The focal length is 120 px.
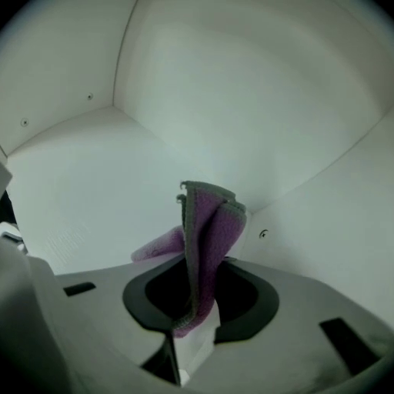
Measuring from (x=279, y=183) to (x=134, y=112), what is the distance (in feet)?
0.97

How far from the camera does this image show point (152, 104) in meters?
0.16

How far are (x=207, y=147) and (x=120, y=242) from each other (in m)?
0.18

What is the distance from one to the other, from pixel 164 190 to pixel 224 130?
11.9 centimetres

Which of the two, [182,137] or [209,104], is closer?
[209,104]

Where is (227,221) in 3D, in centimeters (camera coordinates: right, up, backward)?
(2.5, -2.0, -9.0)

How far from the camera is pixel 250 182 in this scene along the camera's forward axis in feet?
0.57

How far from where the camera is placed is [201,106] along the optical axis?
13.6 cm

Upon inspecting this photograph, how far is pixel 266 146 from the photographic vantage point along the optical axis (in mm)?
130

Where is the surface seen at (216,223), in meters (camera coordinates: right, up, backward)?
(0.015, -0.021, -0.090)

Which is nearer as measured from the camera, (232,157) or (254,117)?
(254,117)

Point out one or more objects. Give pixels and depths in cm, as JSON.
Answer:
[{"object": "cloth", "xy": [209, 223], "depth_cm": 9.1}]

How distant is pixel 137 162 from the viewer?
0.540 ft

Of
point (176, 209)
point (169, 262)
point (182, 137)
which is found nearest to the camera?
point (169, 262)

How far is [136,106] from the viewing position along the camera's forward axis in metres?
0.18

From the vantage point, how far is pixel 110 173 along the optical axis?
0.450 feet

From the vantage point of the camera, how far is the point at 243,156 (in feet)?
0.51
